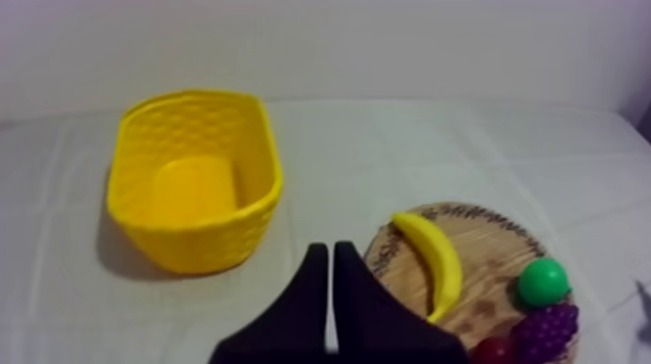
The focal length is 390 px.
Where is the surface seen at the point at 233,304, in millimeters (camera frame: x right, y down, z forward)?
(-106, 141, 418)

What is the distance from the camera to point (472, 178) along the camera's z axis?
25.74 inches

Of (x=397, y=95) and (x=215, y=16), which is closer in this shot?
(x=215, y=16)

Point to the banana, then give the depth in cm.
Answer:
[436, 261], 46.7 cm

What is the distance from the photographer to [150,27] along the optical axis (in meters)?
0.553

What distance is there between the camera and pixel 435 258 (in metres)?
0.467

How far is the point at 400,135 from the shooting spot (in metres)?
0.713

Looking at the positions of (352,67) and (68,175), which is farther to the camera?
(352,67)

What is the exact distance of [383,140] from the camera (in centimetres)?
69.1

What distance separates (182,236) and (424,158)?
461 mm

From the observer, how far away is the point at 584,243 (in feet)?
1.860

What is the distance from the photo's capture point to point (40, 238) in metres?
0.416

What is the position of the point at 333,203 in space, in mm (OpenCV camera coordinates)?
(12, 31, 562)

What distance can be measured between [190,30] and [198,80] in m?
0.097

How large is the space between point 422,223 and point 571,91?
801 millimetres

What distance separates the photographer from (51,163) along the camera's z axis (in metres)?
0.511

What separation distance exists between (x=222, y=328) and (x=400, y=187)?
1.157 feet
